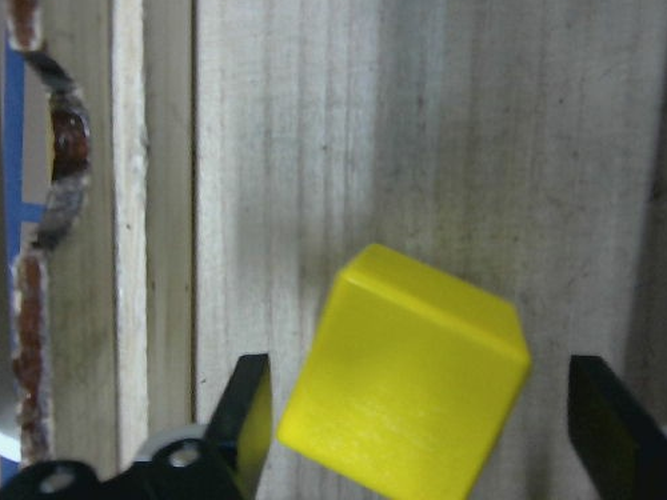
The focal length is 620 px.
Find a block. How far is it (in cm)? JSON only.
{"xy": [412, 376], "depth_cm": 15.6}
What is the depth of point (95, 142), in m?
0.15
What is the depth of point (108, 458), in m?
0.16
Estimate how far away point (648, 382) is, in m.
0.20
